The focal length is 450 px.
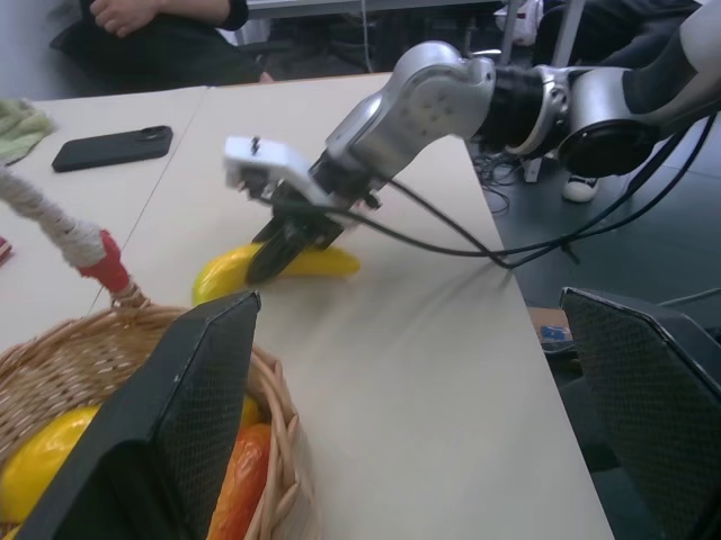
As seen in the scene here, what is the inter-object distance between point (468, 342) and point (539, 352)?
0.055 metres

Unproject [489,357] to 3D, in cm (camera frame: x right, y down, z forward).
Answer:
(10.4, 6.7, 34.9)

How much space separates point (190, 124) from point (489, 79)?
1.690 ft

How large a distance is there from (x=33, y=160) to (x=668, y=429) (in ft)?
2.574

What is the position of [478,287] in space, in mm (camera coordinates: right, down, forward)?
(109, 13, 399)

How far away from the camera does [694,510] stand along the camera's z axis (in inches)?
2.46

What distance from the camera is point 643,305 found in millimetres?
80

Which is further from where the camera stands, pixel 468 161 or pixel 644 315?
pixel 468 161

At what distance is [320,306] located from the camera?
39.2 centimetres

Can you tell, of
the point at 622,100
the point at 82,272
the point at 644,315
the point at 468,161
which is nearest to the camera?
the point at 644,315

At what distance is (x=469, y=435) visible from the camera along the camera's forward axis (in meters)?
0.304

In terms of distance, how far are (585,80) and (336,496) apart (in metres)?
0.337

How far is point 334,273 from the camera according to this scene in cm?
41.2

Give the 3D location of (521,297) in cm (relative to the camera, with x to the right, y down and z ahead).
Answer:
(14.4, 2.2, 38.9)

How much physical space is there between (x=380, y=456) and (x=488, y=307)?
0.160 metres

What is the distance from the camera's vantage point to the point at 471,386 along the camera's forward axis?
0.331 m

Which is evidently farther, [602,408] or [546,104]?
[546,104]

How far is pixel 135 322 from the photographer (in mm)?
277

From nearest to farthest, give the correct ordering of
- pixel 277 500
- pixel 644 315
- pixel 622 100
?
pixel 644 315, pixel 277 500, pixel 622 100

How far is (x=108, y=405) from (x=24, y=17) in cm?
112.0

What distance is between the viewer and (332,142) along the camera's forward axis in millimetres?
348

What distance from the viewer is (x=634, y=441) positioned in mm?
76

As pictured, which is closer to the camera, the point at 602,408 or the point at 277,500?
the point at 602,408
